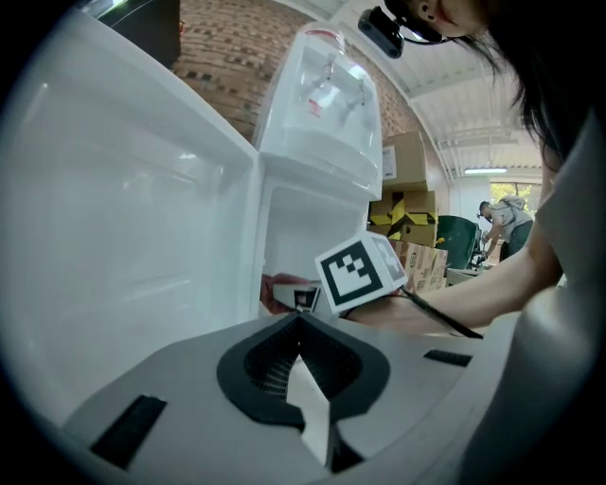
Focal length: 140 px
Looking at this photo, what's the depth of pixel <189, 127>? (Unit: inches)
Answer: 3.2 inches
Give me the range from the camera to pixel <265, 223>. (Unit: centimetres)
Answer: 23.1 centimetres
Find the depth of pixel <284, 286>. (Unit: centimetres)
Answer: 20.5 centimetres
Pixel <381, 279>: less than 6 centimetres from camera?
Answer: nope
